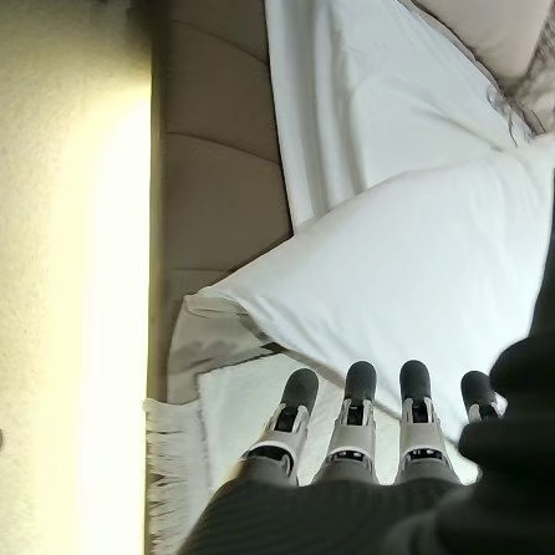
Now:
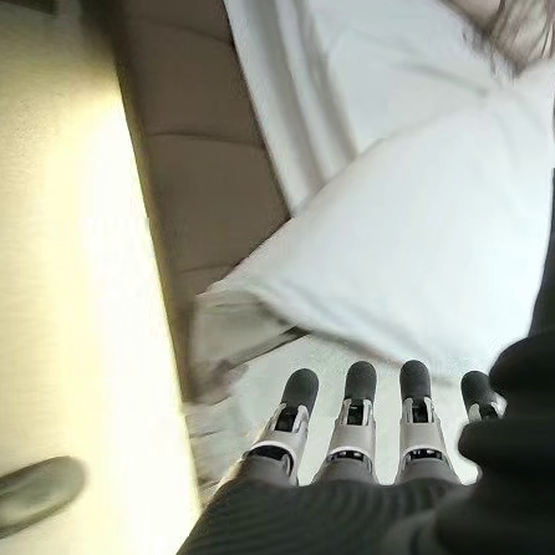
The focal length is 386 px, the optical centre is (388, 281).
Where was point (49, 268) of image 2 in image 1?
[45, 240]
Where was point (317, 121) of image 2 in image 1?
[334, 150]
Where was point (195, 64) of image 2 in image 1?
[230, 75]
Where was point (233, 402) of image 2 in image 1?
[199, 405]
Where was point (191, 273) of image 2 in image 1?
[183, 272]
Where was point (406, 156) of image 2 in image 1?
[410, 199]
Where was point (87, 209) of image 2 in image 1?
[96, 190]
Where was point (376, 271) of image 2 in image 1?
[360, 304]
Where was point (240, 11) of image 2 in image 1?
[282, 35]
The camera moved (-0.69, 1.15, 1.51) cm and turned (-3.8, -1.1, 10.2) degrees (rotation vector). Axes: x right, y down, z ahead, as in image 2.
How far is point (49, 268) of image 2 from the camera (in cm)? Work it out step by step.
Match in image 1: (45, 240)
Lens distortion: small
Without the rotation = (45, 240) rotated by (3.8, 1.1, -10.2) degrees = (53, 275)
Shift in y = 275 - 268 = 7 px, too small to triangulate
Estimated depth ~ 56.8 cm
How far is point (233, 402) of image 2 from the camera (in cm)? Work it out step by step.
Match in image 1: (199, 405)
Lens distortion: small
Without the rotation = (199, 405) rotated by (3.8, 1.1, -10.2) degrees = (234, 406)
Shift in y = 406 - 402 = 4 px, too small to triangulate
Estimated depth ~ 41.6 cm
